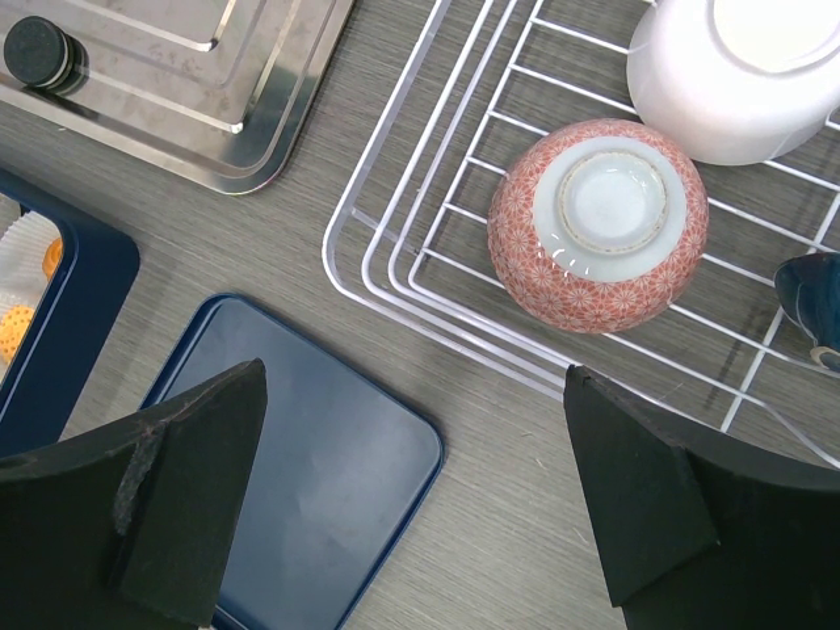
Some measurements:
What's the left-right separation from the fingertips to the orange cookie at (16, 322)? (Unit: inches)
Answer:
I'd say 10.6 in left.
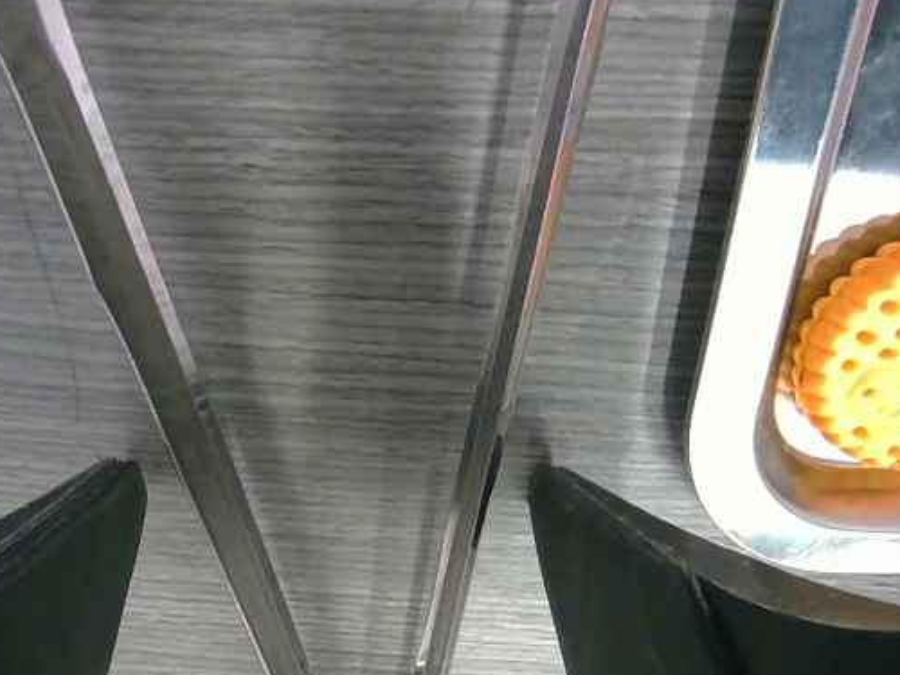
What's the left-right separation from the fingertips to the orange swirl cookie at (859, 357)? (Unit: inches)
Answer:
I'd say 3.7 in right.
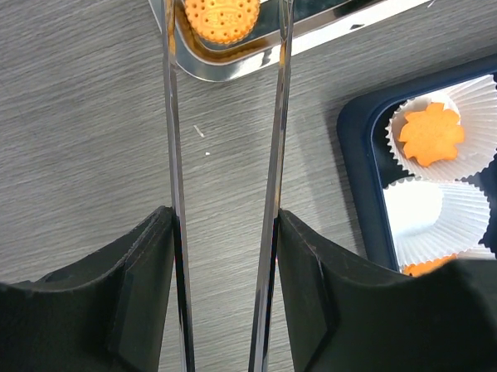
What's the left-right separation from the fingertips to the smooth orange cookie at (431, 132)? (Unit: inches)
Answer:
I'd say 5.5 in right.
